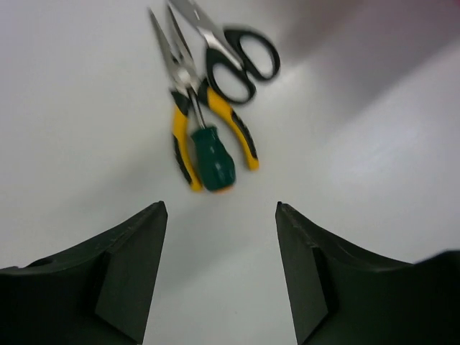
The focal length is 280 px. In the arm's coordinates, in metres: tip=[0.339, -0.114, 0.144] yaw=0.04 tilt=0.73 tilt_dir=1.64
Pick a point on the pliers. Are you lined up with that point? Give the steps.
Pliers: pixel (180, 133)
Where the gripper would land if it went straight down: (227, 178)
Offset right in the image ≈ -0.042 m
Offset up in the image ≈ 0.040 m
Image right, in the arm's axes = (cos(yaw), sin(yaw)) = (cos(0.04), sin(0.04)) = (0.999, 0.040)
Image up, in the arm's axes = (-sin(yaw), cos(yaw)) = (-0.040, 0.999)
Move = offset right · image right + offset up · image up = -0.042 · (0.999, 0.040) + 0.040 · (-0.040, 0.999) = (-0.044, 0.038) m
New position = tip + move = (0.339, -0.114) + (-0.044, 0.038) = (0.295, -0.076) m
Distance to move = √((-0.044)² + 0.038²) = 0.058 m
Lined up (within 0.02 m)? 0.058 ≥ 0.02, so no
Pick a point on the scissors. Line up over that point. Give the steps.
Scissors: pixel (241, 61)
Where the gripper would land if it went straight down: (227, 178)
Offset right in the image ≈ 0.013 m
Offset up in the image ≈ 0.102 m
Image right, in the arm's axes = (cos(yaw), sin(yaw)) = (cos(0.04), sin(0.04)) = (0.999, 0.040)
Image up, in the arm's axes = (-sin(yaw), cos(yaw)) = (-0.040, 0.999)
Move = offset right · image right + offset up · image up = 0.013 · (0.999, 0.040) + 0.102 · (-0.040, 0.999) = (0.009, 0.102) m
New position = tip + move = (0.339, -0.114) + (0.009, 0.102) = (0.348, -0.012) m
Distance to move = √(0.009² + 0.102²) = 0.102 m
Lined up before the move (within 0.02 m)? 0.102 ≥ 0.02, so no
